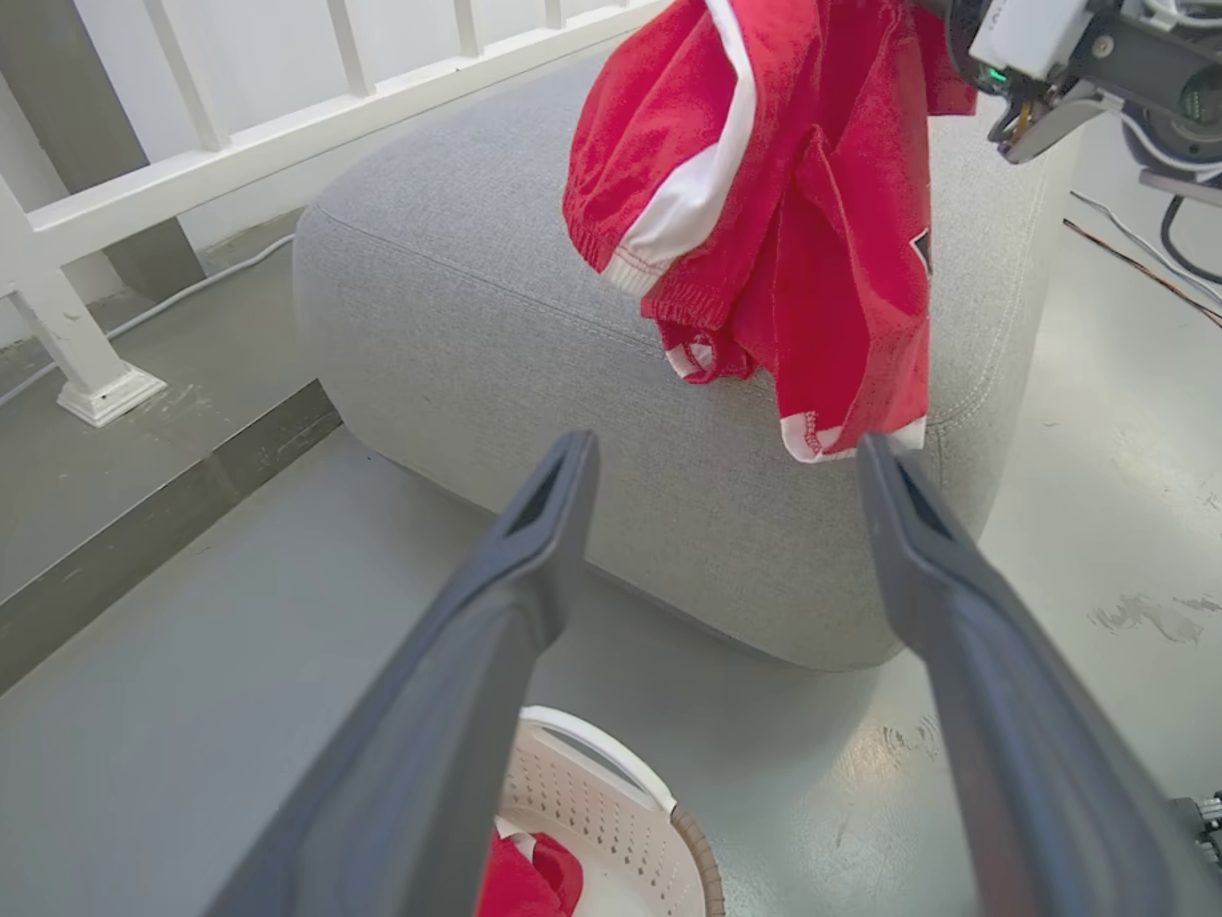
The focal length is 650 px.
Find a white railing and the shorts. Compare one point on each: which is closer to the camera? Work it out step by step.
White railing: pixel (184, 184), depth ~ 61.4 cm
Shorts: pixel (813, 199), depth ~ 24.0 cm
Depths: 24.0 < 61.4
Closer to the camera: shorts
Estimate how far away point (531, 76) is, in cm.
98.8
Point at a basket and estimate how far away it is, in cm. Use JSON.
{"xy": [613, 809], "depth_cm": 41.2}
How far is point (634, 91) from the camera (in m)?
0.248
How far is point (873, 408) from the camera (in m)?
0.258
